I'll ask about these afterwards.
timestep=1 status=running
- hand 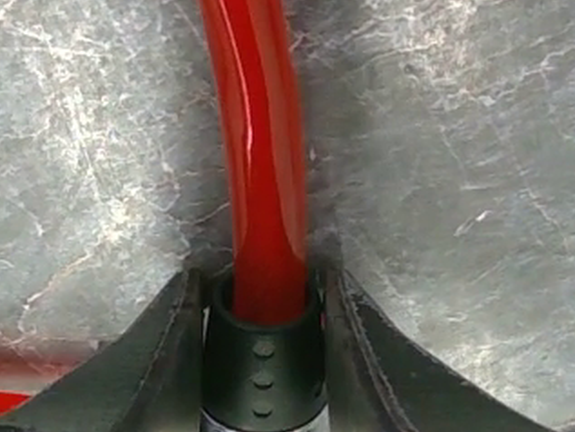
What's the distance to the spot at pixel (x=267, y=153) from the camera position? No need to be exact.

125 mm

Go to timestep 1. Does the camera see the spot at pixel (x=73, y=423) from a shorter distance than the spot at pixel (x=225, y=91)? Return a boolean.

true

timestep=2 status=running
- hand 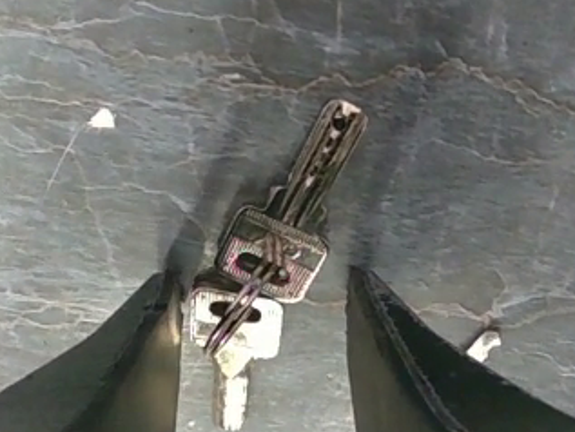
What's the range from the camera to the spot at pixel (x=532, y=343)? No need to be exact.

160 mm

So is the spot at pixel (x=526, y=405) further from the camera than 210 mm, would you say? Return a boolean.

false

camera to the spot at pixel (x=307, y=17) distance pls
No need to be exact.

121 mm

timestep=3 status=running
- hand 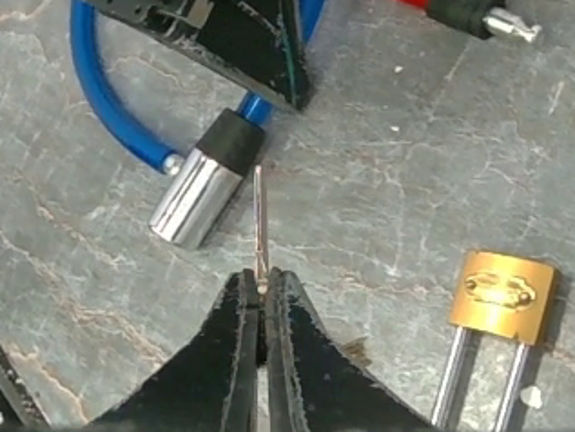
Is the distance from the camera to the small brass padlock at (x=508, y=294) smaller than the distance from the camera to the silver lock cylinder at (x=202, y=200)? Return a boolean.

true

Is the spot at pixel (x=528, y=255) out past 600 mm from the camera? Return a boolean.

false

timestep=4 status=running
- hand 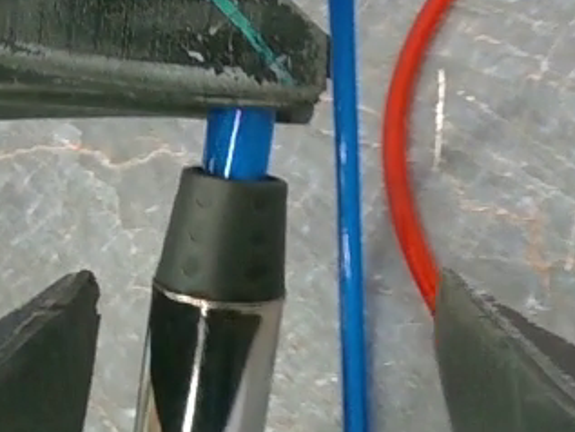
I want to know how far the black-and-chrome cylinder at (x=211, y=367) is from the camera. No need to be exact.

136 mm

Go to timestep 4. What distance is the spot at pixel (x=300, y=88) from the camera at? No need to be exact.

136 mm

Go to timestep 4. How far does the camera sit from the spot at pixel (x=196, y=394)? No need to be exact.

137 mm

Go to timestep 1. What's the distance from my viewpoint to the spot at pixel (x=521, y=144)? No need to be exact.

138 mm

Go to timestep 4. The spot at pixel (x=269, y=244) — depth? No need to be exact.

140 mm

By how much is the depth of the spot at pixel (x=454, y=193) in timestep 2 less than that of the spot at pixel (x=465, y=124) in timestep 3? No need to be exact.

149 mm

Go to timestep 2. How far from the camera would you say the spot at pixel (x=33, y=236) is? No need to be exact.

146 mm

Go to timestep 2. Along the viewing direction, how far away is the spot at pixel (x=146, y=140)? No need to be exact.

134 mm

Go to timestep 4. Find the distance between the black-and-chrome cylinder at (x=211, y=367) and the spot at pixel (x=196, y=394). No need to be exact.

5 mm

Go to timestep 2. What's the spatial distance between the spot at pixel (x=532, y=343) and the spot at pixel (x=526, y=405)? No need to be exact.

80 mm

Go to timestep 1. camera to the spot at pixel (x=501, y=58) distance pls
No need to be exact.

130 mm

